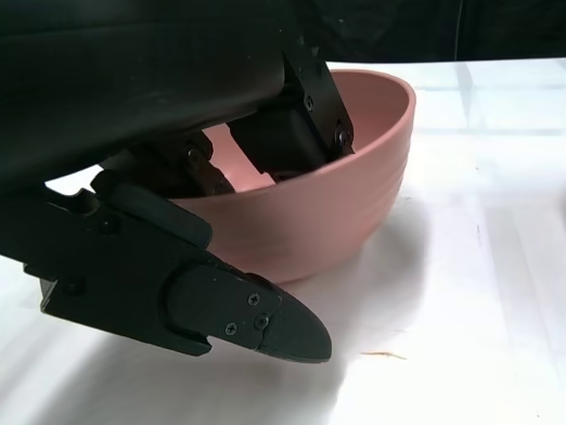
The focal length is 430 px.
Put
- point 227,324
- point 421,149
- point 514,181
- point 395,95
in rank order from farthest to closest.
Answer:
1. point 421,149
2. point 514,181
3. point 395,95
4. point 227,324

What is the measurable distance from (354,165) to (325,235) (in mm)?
27

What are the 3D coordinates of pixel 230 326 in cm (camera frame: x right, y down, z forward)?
(-1.2, 2.6, 9.9)

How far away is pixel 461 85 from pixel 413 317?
265 mm

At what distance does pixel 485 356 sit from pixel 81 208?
0.120m

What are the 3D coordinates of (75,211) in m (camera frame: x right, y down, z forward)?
(-0.037, 0.000, 0.078)

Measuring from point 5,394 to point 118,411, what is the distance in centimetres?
4.3

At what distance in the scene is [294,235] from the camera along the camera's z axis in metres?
0.137

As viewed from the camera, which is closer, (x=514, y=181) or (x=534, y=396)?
(x=534, y=396)

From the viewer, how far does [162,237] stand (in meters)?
0.087

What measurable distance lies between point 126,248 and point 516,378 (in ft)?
0.372

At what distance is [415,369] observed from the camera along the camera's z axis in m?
0.129

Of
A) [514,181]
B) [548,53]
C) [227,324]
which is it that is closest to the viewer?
[227,324]

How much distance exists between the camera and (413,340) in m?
0.138

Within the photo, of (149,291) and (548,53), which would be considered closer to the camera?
(149,291)

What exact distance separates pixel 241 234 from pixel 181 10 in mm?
78

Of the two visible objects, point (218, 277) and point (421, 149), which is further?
point (421, 149)

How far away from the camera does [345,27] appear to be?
2.264ft

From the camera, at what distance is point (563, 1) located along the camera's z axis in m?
0.618

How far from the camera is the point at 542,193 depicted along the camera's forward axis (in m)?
0.205

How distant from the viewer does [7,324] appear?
0.171 m

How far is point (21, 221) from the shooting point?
0.072 meters

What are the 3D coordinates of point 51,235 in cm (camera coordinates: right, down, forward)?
(-4.0, 0.4, 7.5)
